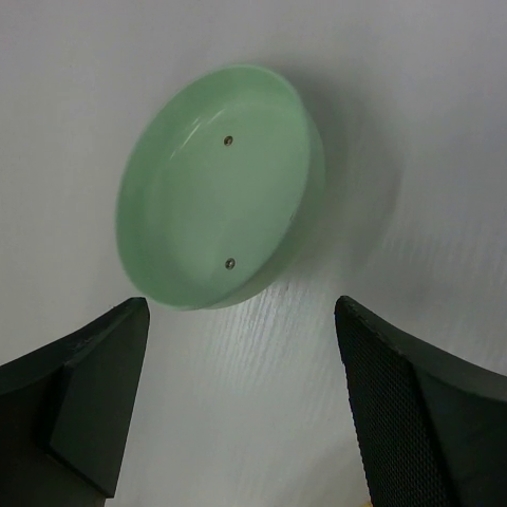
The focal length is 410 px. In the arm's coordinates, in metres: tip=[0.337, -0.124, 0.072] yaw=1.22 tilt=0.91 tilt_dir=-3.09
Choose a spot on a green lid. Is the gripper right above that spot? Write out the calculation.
Green lid: pixel (222, 189)
Going straight down, the gripper lands at: (297, 286)
Offset right in the picture: about -0.038 m
Offset up in the picture: about 0.049 m
Picture right, in the arm's axes = (cos(yaw), sin(yaw)) = (cos(1.22), sin(1.22)) = (0.344, 0.939)
Picture up, in the arm's axes = (-sin(yaw), cos(yaw)) = (-0.939, 0.344)
Move = offset right * picture right + offset up * picture up = -0.038 * (0.344, 0.939) + 0.049 * (-0.939, 0.344) = (-0.059, -0.019) m
New position = tip + move = (0.337, -0.124) + (-0.059, -0.019) = (0.278, -0.143) m
Distance to move = sqrt((-0.059)^2 + (-0.019)^2) = 0.062 m
Lined up (within 0.02 m)? 0.062 >= 0.02, so no
